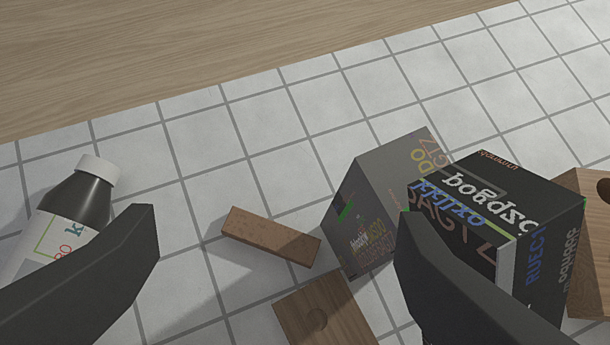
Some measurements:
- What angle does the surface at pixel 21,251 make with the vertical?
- about 74 degrees
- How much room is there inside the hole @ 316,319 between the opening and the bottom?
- about 3 millimeters
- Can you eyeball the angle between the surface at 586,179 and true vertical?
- about 90 degrees
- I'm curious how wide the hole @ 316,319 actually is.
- about 16 millimeters
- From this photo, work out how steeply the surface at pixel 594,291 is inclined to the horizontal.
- about 90 degrees
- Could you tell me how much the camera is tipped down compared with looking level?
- about 67 degrees
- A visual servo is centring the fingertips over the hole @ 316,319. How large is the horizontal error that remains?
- about 40 millimeters
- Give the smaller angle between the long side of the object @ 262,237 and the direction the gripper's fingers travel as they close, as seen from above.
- about 19 degrees
